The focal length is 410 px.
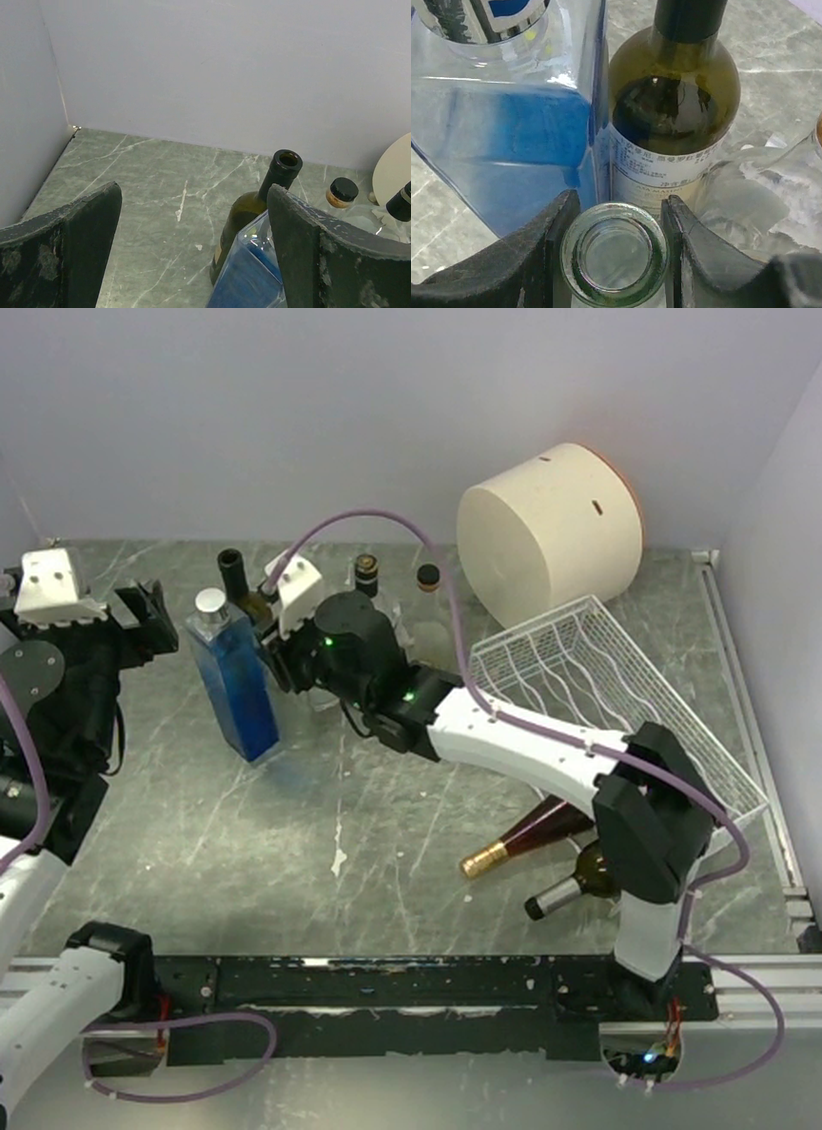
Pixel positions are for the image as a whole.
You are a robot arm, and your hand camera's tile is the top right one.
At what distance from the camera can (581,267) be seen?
0.121 metres

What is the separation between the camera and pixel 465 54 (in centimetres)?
10.8

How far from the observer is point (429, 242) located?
0.372 m

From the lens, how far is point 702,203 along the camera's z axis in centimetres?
25.2

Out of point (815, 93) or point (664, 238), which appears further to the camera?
point (815, 93)

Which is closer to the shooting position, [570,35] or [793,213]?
[570,35]

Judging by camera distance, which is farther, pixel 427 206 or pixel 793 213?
pixel 427 206

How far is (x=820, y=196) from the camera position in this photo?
0.181 meters

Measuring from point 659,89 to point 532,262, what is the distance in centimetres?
12.7

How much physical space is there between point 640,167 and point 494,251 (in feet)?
0.489

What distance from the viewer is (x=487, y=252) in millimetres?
94

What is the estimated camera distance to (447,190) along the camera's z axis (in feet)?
1.291

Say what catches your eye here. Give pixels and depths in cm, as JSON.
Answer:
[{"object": "upright wine bottle", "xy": [612, 293], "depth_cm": 12.0}]

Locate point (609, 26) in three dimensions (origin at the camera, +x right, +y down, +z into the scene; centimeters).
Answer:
(-0.8, -14.9, 48.5)

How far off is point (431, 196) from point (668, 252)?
0.327 meters

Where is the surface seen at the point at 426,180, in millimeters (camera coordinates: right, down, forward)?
(-178, 25, 397)

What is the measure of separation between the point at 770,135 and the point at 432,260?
34.4 centimetres

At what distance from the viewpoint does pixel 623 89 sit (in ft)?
0.690
